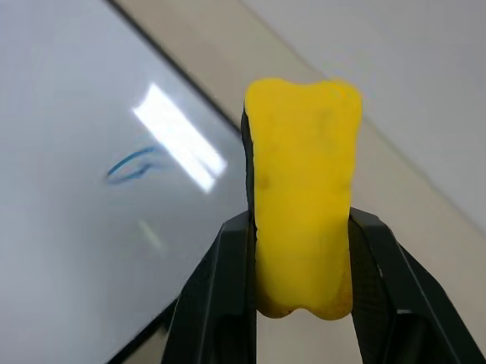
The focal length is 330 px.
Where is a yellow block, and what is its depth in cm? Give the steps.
Pixel: (305, 125)
Edge pixels: (297, 308), (304, 85)
Apparent size = sqrt((304 - 297)^2 + (308 - 85)^2) = 223 px
Physical size ≈ 6.2 cm
Depth = focal length * physical size / apparent size = 330 * 6.2 / 223 = 9.2 cm
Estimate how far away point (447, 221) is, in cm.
30.8
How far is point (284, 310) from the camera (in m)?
0.082
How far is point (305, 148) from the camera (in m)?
0.092
